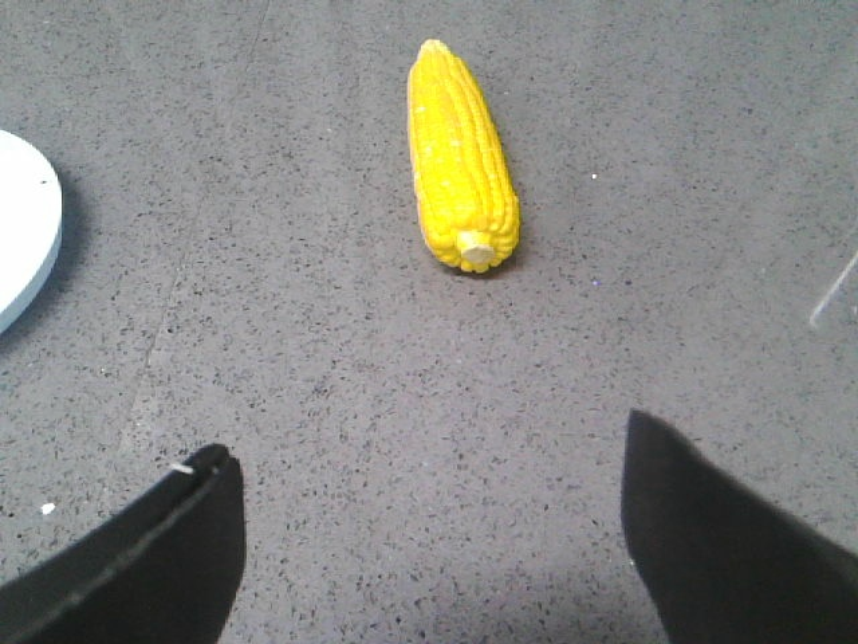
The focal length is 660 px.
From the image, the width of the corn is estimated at two inches.
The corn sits thirteen inches from the camera.
